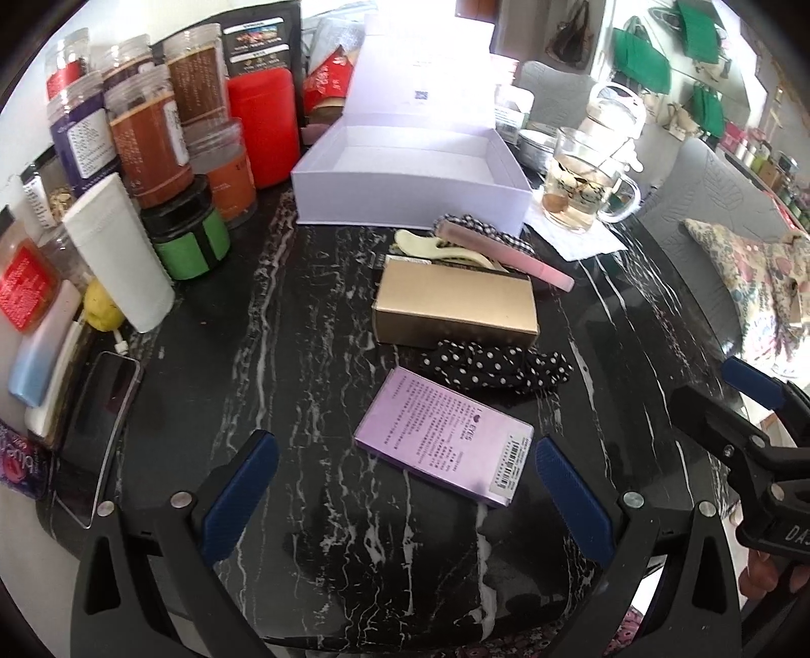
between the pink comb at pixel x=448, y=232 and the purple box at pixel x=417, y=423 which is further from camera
pink comb

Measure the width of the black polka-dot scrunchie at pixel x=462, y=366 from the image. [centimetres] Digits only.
2.5

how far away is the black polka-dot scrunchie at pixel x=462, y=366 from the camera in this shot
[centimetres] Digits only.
17.7

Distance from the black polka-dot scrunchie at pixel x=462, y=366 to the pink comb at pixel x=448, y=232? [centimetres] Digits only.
9.3

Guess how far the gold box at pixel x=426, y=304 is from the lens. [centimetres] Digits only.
18.0

